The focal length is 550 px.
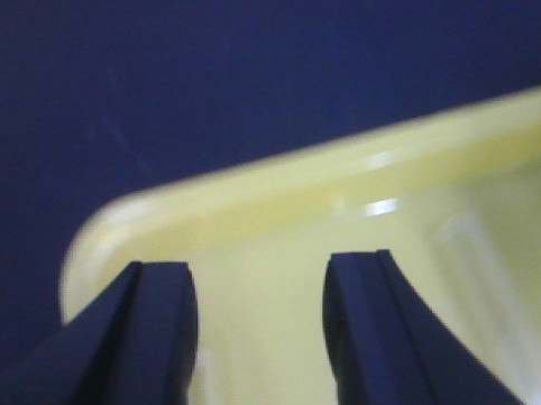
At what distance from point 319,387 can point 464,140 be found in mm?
133

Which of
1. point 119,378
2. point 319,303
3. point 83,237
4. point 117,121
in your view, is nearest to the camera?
point 119,378

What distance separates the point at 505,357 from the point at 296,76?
0.175 m

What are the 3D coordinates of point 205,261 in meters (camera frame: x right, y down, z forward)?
(-0.032, 0.029, 0.274)

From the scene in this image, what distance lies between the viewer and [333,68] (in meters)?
0.313

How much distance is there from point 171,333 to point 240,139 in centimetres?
21.7

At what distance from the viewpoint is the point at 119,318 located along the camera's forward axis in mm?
87

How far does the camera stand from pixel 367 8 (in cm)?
33.0

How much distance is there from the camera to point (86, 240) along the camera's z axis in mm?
247

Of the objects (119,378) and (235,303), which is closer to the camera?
(119,378)

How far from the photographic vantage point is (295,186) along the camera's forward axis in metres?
0.257

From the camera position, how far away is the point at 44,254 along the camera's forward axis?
27.4cm

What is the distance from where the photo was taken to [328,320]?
105 mm

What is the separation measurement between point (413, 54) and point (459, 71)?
0.027 m

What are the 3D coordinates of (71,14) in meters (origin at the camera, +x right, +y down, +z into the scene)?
(-0.122, -0.115, 0.328)

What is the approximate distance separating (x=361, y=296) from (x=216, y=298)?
185 millimetres

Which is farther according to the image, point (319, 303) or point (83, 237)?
point (319, 303)

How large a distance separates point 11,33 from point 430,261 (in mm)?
271

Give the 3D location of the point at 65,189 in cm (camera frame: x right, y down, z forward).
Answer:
(-10.7, -0.7, 28.6)

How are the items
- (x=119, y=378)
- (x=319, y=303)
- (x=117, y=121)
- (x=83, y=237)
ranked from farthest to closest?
(x=117, y=121)
(x=319, y=303)
(x=83, y=237)
(x=119, y=378)

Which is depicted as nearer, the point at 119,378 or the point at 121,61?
the point at 119,378

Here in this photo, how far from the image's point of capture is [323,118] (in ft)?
0.987

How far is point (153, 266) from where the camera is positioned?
101mm
